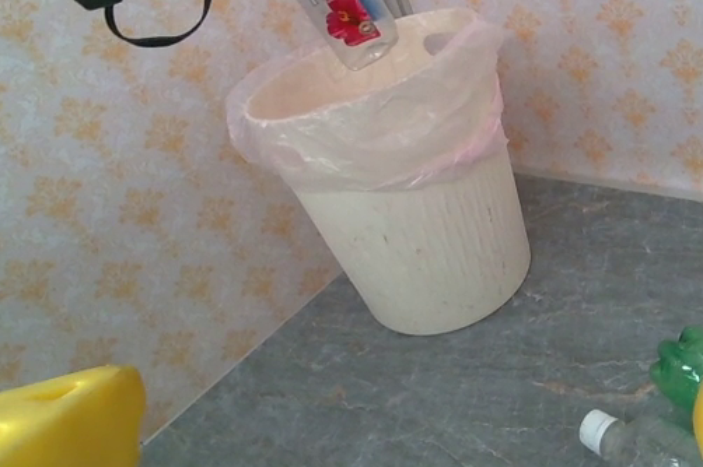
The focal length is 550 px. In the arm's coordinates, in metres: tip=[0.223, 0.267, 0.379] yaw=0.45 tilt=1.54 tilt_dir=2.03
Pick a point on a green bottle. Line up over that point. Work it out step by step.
Green bottle: pixel (686, 360)
Where the gripper would land: below the image
Gap right in the image ≈ 0.112 m
Gap up in the image ≈ 0.243 m
Image right, in the arm's axes = (cos(yaw), sin(yaw)) = (cos(0.45), sin(0.45)) = (0.900, 0.435)
Image up, in the arm's axes = (-sin(yaw), cos(yaw)) = (-0.435, 0.900)
Move = gap right × image right + gap up × image up = 0.112 × (0.900, 0.435) + 0.243 × (-0.435, 0.900) = (-0.005, 0.267) m
New position = tip + move = (0.223, 0.267) + (-0.005, 0.267) = (0.218, 0.534) m
Distance to move = √((-0.005)² + 0.267²) = 0.267 m
Lined up before moving (within 0.02 m)? 0.267 ≥ 0.02, so no
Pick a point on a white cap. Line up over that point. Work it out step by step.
White cap: pixel (597, 422)
Where the gripper would land: below the image
Gap right in the image ≈ 0.031 m
Gap up in the image ≈ 0.220 m
Image right, in the arm's axes = (cos(yaw), sin(yaw)) = (cos(0.45), sin(0.45)) = (0.900, 0.435)
Image up, in the arm's axes = (-sin(yaw), cos(yaw)) = (-0.435, 0.900)
Move = gap right × image right + gap up × image up = 0.031 × (0.900, 0.435) + 0.220 × (-0.435, 0.900) = (-0.068, 0.211) m
New position = tip + move = (0.223, 0.267) + (-0.068, 0.211) = (0.155, 0.478) m
Distance to move = √((-0.068)² + 0.211²) = 0.222 m
Lined up before moving (within 0.02 m)? 0.222 ≥ 0.02, so no
